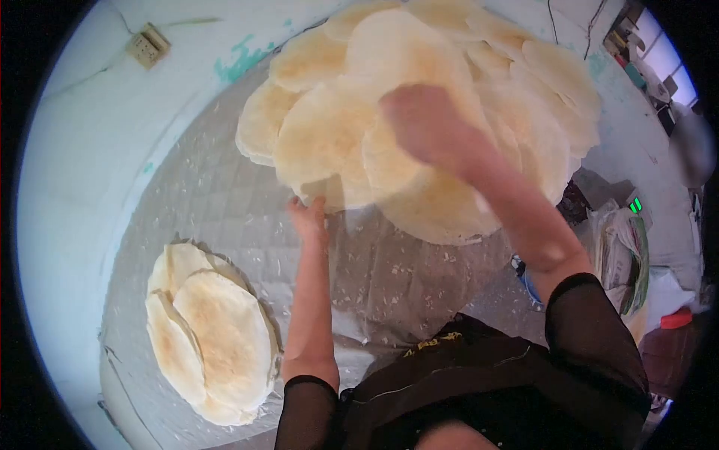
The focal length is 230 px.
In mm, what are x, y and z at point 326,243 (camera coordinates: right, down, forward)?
(-70, 30, 376)

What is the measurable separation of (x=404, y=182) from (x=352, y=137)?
162mm

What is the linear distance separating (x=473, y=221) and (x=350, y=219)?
0.253m

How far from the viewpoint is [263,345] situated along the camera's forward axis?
41.1 cm

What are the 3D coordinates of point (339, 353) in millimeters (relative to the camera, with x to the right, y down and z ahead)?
(-61, 269, 430)

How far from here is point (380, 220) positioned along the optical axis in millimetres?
470

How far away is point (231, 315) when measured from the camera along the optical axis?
444 millimetres

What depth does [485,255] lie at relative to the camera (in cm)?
43.1

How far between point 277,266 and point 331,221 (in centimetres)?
16.3

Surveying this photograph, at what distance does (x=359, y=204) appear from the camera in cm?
47.6

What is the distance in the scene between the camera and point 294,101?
1.744ft

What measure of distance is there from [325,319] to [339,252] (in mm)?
167

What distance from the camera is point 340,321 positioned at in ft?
1.455

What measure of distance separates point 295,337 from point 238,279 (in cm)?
27.7

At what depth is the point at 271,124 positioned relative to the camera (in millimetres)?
530

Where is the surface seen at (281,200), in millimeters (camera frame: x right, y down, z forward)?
(-202, -58, 504)

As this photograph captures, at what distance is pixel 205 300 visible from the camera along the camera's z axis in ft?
1.471

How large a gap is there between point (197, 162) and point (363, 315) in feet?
2.169
